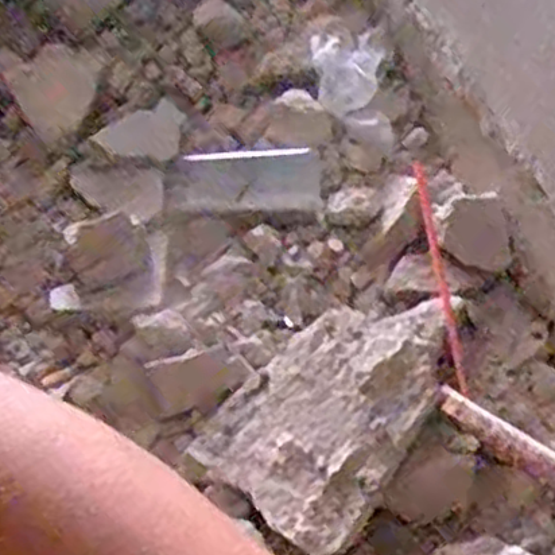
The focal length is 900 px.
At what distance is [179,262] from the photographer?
884 millimetres

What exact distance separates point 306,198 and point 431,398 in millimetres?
295

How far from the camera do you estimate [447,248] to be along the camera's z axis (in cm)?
83.0

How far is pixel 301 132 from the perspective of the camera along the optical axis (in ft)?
3.115

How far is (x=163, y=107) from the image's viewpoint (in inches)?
39.94

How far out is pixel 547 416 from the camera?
76.2cm

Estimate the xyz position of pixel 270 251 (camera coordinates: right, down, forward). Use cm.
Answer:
(-0.7, -2.5, 86.4)

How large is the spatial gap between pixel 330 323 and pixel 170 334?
0.140 meters

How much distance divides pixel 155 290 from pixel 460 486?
0.318 metres

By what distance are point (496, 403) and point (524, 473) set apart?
6.9 centimetres

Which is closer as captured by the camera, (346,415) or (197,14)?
(346,415)

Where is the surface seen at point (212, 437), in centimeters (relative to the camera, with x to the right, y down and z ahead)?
(-5.3, 12.9, 73.8)

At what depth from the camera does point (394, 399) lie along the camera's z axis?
27.54 inches

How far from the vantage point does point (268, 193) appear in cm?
93.9

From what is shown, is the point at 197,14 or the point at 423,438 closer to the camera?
the point at 423,438

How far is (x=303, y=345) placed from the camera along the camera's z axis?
2.509ft

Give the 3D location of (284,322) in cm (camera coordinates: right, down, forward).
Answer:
(0.7, 4.1, 81.7)

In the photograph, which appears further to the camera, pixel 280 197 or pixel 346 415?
pixel 280 197

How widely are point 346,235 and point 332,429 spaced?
9.16 inches

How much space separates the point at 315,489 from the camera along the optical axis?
2.240 ft

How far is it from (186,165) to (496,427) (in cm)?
40.8

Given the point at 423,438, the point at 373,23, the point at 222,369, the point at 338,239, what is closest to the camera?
the point at 423,438

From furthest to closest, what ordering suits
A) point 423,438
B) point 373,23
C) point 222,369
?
point 373,23 → point 222,369 → point 423,438
